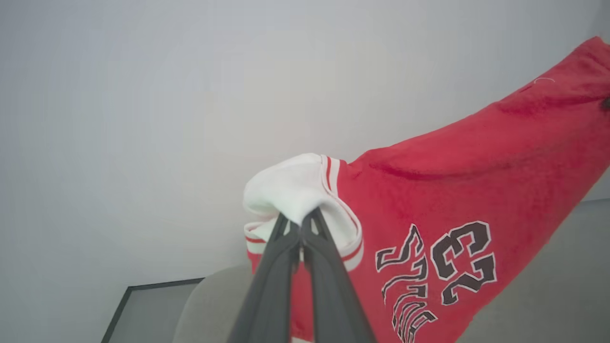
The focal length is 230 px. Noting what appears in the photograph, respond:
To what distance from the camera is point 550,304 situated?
1.126ft

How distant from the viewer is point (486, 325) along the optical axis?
1.086 feet

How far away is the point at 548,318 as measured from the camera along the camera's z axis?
0.328 m

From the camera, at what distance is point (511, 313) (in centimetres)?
34.0
